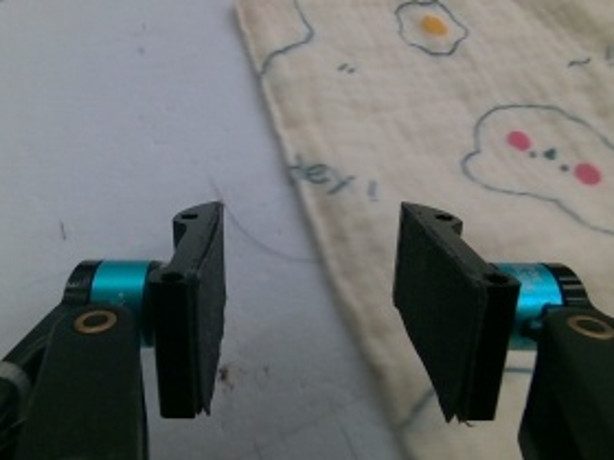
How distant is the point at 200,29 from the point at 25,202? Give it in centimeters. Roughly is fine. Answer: 9
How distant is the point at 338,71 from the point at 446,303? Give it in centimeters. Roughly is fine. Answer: 11
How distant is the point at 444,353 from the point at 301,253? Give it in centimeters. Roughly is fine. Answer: 6
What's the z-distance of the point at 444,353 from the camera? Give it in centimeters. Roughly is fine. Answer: 8
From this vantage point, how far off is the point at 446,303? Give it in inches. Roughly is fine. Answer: 3
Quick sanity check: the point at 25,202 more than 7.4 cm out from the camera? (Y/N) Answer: Y
